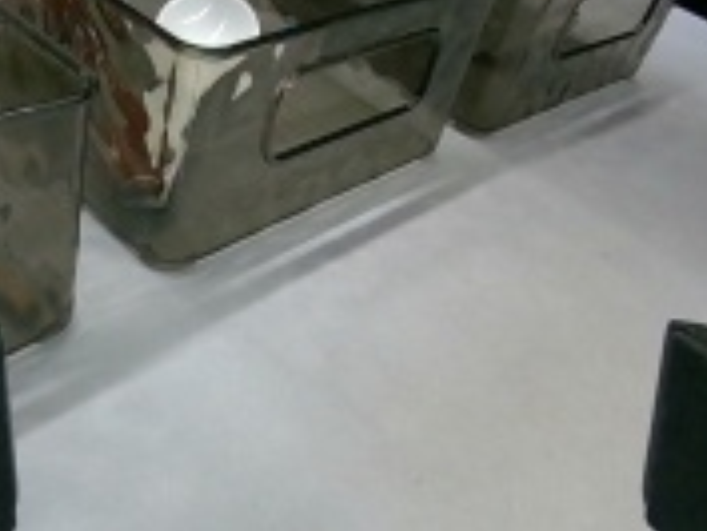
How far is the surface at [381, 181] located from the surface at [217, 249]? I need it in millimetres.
86 mm
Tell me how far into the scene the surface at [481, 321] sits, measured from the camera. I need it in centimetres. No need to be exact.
29 cm
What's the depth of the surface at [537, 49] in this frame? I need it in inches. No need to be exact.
15 in
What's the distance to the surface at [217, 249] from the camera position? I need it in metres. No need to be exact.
0.28 m
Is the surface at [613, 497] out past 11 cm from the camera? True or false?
True
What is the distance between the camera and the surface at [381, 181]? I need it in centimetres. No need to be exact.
34 cm
